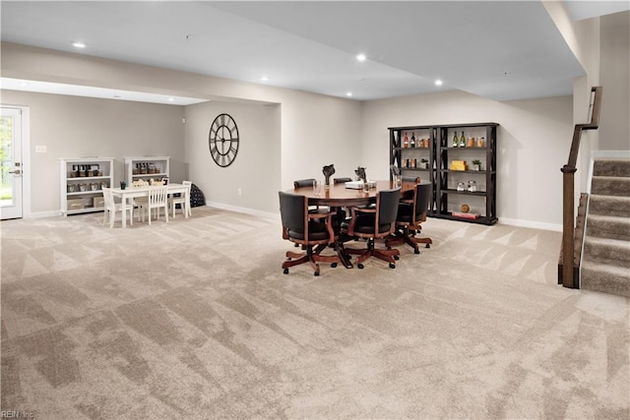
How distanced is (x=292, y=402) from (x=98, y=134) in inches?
325

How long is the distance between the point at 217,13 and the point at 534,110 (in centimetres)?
527

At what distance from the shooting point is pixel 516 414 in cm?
188

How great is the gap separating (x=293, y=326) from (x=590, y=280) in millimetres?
2665

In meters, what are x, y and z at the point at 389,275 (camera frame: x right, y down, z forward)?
(0.74, 0.66, 3.97)

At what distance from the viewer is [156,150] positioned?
9.33 meters

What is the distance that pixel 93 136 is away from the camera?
8359mm

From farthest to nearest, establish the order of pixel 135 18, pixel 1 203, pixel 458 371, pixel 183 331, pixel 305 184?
pixel 1 203 > pixel 305 184 > pixel 135 18 > pixel 183 331 > pixel 458 371

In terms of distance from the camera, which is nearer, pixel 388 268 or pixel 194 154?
pixel 388 268

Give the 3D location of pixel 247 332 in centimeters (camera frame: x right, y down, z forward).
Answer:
(-46, 84, 274)

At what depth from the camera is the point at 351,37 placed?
3166mm

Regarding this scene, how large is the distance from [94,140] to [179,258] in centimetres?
519

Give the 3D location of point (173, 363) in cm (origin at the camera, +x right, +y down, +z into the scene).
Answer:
(-83, 90, 235)

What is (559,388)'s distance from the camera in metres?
2.09

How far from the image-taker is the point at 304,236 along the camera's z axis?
404 cm

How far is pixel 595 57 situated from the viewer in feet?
17.0

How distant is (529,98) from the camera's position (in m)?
6.36

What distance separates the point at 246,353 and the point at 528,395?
5.14ft

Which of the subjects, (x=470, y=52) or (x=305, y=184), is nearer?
(x=470, y=52)

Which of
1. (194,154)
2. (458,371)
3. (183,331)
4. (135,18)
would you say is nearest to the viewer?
(458,371)

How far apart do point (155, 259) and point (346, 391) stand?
330 centimetres

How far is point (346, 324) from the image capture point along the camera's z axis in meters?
2.88

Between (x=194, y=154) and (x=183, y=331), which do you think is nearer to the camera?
(x=183, y=331)
